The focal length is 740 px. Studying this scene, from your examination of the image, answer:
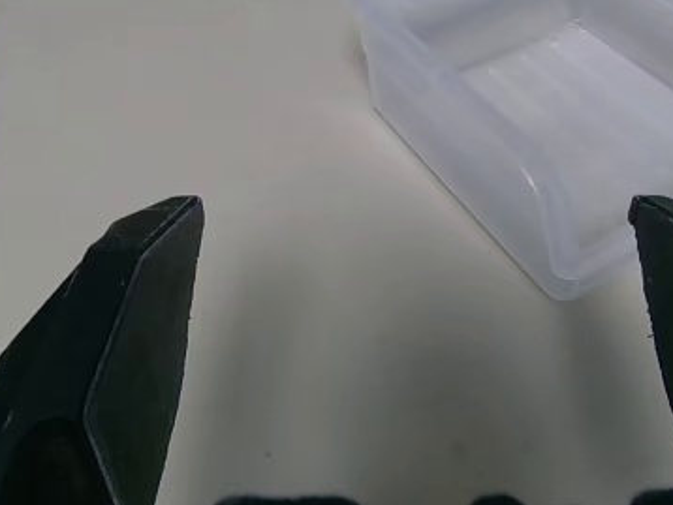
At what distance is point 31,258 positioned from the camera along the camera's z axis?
0.216 meters

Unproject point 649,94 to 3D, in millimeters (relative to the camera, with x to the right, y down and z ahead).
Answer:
(105, -53, 242)

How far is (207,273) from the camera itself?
21.1 centimetres

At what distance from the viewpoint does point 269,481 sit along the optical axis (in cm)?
17.3

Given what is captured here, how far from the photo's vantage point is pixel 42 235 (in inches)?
8.70

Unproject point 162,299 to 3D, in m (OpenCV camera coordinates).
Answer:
(-0.025, 0.006, 0.107)

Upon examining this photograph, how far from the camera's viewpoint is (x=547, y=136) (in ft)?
0.768

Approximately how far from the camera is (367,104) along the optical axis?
0.250 meters

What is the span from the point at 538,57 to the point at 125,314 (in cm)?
20.5

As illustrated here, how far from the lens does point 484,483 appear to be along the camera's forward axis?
0.167 metres

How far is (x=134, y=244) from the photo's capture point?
0.104 m

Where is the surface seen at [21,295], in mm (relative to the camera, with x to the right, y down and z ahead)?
(-86, 12, 207)

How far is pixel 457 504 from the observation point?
16.4 cm
